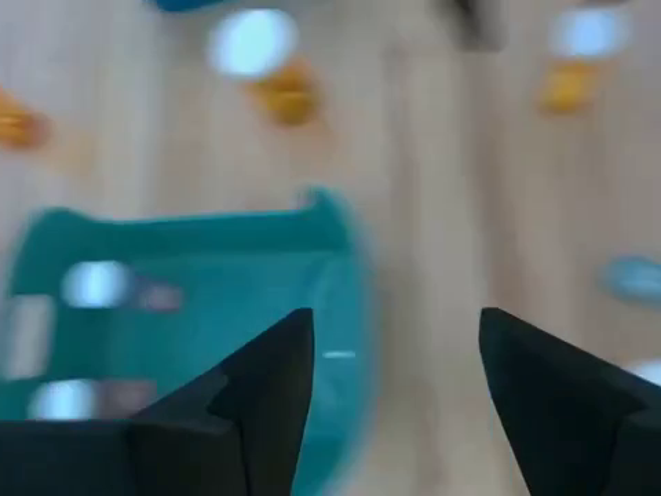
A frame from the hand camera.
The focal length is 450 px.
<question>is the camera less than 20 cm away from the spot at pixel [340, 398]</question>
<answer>No.</answer>
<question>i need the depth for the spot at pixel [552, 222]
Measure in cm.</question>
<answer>25.5 cm from the camera.</answer>
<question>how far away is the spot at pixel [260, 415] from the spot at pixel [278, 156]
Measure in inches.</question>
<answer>The distance is about 10.4 in.</answer>
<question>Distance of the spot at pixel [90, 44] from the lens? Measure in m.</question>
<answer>The camera is 0.389 m from the spot at pixel [90, 44].</answer>
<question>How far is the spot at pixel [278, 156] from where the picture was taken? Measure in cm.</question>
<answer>31.5 cm, roughly.</answer>
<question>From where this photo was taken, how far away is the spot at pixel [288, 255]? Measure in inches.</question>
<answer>About 11.5 in.</answer>
